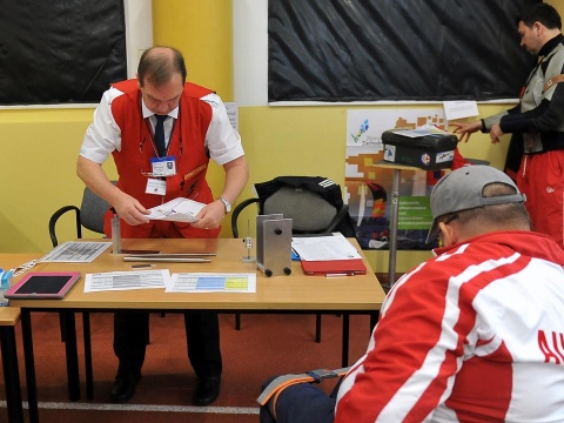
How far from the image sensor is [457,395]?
3.45ft

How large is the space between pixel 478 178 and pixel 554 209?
7.84ft

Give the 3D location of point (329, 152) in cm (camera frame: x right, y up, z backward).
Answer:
(32, 40, -389)

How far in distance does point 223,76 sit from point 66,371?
1.94 meters

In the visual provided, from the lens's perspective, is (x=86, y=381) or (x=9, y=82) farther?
(x=9, y=82)

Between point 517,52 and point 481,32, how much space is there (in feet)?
0.90

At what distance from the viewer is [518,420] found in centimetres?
105

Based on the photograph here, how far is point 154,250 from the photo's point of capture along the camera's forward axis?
7.59 feet

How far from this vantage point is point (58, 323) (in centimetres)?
345

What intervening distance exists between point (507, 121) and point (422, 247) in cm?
109

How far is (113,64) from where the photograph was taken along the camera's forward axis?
149 inches

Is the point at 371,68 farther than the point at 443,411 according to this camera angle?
Yes

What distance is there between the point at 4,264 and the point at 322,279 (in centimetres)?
126

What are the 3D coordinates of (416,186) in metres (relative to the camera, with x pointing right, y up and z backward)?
(0.92, 0.17, -3.92)

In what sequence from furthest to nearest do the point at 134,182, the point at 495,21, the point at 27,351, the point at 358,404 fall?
the point at 495,21 → the point at 134,182 → the point at 27,351 → the point at 358,404

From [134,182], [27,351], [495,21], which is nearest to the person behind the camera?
[27,351]

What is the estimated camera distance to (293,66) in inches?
149

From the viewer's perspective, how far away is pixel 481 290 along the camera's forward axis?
3.26 feet

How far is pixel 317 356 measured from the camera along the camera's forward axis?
3.00m

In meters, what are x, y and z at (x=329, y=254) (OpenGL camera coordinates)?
(0.19, -0.17, -2.23)

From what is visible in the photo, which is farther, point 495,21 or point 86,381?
point 495,21

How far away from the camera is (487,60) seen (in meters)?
3.78

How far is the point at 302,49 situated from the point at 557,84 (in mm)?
1553
